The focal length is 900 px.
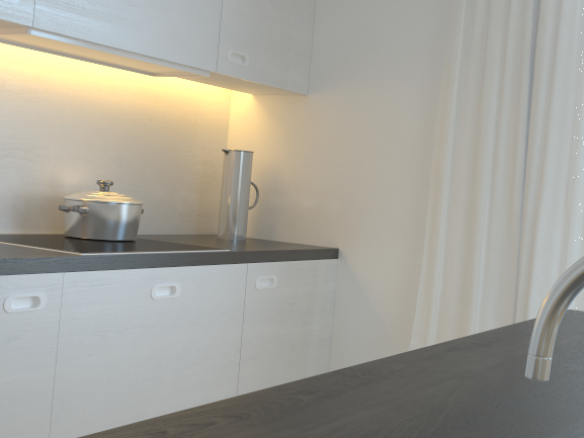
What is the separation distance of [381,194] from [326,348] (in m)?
0.63

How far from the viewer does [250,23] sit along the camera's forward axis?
3.24 metres

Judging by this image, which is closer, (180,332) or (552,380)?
(552,380)

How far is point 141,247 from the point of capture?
278 cm

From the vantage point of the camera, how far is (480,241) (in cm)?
308

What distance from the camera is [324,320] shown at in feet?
11.4

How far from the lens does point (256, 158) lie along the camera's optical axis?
374cm

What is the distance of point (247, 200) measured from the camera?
3.56 m

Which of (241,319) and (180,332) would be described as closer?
(180,332)

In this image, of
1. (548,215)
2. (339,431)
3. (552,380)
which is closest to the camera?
(339,431)

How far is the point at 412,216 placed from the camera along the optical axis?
3343mm

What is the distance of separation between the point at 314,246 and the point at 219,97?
0.76 m

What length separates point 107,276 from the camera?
2.48 m

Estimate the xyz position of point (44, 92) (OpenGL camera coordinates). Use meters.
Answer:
(-0.82, 0.42, -2.98)

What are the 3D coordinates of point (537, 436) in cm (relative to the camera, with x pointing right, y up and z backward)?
(24, -21, -88)

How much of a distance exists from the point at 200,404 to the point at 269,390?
194 centimetres

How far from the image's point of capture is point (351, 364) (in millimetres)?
3477

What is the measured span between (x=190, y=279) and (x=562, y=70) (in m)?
1.40

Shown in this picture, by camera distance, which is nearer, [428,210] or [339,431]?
[339,431]

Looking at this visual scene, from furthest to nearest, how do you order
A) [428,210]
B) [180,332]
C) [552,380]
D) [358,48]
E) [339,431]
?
[358,48], [428,210], [180,332], [552,380], [339,431]

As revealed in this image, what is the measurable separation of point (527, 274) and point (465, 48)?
2.76ft

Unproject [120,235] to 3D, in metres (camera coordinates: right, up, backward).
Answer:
(-0.55, -0.05, -2.94)

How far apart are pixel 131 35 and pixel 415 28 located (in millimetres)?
1146
